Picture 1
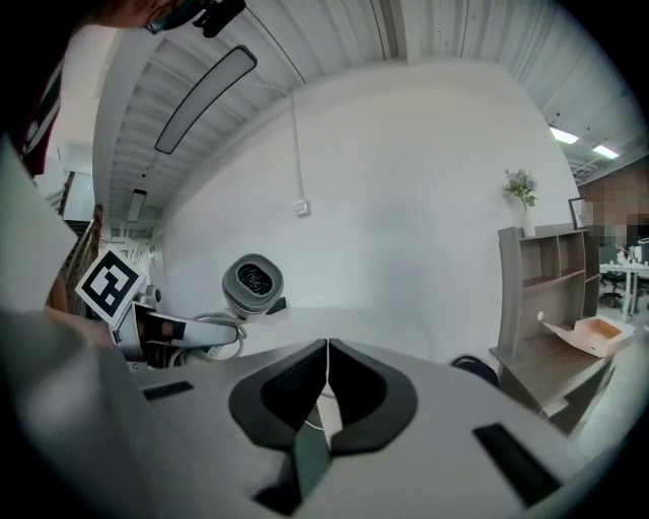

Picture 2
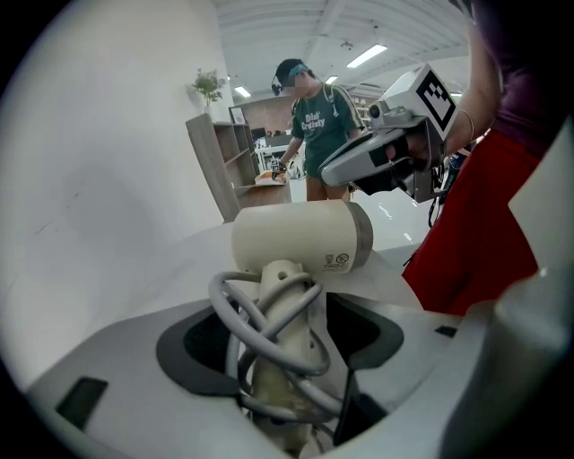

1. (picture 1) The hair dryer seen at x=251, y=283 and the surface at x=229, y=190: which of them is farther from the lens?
the surface at x=229, y=190
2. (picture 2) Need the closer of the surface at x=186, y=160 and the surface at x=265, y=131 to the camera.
the surface at x=186, y=160
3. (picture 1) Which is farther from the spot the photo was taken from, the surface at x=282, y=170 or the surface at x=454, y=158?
the surface at x=282, y=170
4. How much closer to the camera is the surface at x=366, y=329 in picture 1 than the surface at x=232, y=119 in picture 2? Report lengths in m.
0.534 m
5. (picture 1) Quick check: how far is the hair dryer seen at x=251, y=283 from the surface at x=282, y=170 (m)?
1.008 m
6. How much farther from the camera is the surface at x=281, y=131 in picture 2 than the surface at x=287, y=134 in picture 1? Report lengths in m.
3.556 m
